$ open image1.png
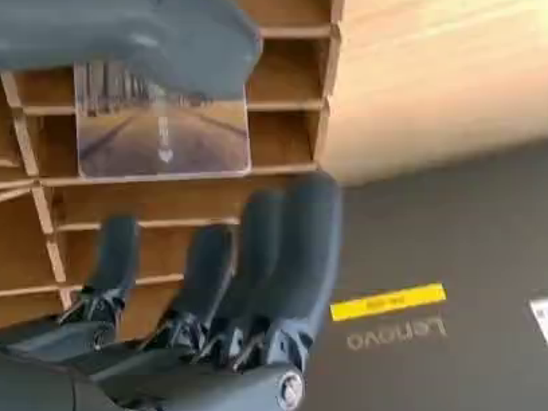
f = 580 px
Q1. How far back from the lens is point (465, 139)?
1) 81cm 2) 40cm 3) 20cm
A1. 2

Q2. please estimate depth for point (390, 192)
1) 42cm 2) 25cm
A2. 1

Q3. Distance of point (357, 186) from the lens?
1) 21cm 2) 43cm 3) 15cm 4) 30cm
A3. 2

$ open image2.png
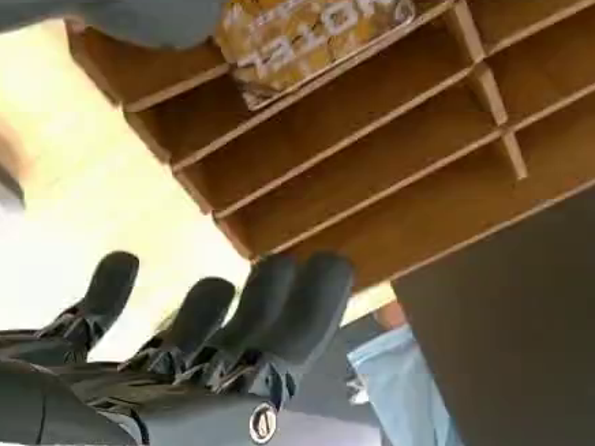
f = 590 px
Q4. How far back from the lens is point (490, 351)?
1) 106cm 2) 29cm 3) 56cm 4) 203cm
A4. 2

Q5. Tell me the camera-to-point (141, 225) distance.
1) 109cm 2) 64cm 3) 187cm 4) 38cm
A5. 4

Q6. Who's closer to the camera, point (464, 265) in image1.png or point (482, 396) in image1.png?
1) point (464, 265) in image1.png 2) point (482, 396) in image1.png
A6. 2

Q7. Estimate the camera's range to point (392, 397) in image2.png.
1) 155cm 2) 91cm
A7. 2

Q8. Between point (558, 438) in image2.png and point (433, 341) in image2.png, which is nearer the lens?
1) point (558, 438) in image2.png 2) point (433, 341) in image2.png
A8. 1

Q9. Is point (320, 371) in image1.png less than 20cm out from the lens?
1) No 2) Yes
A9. 1

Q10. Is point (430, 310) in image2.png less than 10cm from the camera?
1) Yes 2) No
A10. 2

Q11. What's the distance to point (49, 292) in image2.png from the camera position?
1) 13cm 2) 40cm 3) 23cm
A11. 2

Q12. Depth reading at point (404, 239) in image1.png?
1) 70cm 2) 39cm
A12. 2

